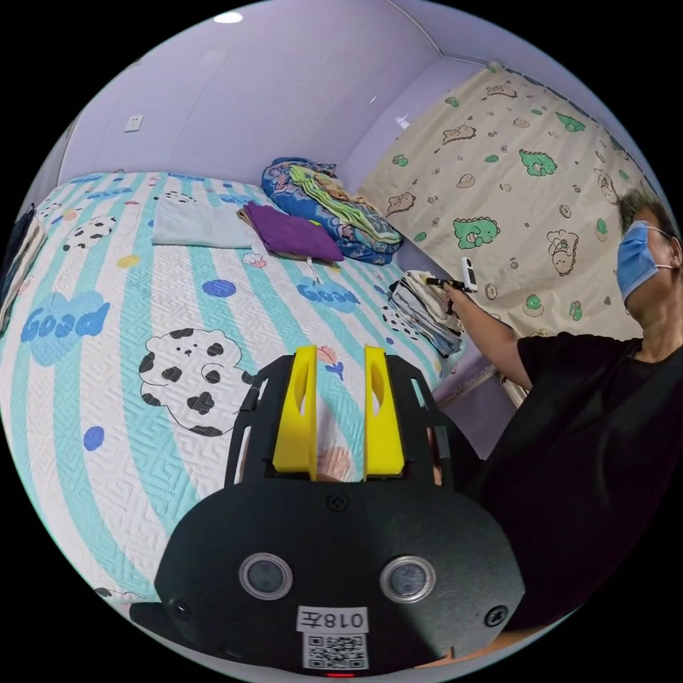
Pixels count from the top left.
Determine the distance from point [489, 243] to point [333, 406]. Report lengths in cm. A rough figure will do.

Approximately 112 cm.

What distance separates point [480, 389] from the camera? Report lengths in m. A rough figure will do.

Approximately 1.02 m.

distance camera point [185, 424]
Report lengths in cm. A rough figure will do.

Approximately 20 cm.

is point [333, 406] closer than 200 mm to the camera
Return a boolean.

False

